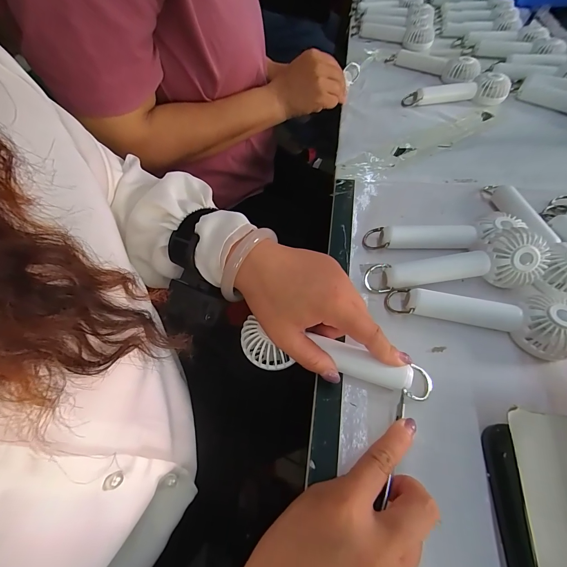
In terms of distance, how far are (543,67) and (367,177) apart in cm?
41.3

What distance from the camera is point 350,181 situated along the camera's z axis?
41.7 centimetres

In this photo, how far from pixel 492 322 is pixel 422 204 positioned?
0.165 m

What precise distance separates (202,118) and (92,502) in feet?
1.349

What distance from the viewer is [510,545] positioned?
0.665ft

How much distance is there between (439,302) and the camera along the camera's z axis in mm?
297

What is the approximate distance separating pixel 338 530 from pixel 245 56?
1.659 ft

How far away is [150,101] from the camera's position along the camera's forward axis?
1.218 ft

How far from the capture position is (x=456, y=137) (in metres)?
0.458

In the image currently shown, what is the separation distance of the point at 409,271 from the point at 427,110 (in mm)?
351

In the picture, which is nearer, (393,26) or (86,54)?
(86,54)

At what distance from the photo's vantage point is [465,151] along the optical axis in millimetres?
438

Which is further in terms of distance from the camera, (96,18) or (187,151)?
(187,151)

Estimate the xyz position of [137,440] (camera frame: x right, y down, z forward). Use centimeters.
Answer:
(-9.3, 10.0, 20.0)

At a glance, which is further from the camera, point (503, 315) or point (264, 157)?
point (264, 157)

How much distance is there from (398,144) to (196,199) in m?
0.317

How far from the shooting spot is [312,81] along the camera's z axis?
1.478 ft

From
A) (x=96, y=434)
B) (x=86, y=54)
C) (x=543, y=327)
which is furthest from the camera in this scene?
(x=86, y=54)

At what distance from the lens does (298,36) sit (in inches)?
43.98

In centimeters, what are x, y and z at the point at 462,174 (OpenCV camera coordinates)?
(23.5, -14.3, 41.3)

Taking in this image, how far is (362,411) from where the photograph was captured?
26.0 cm

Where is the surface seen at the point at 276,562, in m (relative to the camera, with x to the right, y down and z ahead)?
(-0.004, 0.160, 0.180)

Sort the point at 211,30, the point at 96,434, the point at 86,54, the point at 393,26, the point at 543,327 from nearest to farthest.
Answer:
the point at 96,434 < the point at 543,327 < the point at 86,54 < the point at 211,30 < the point at 393,26
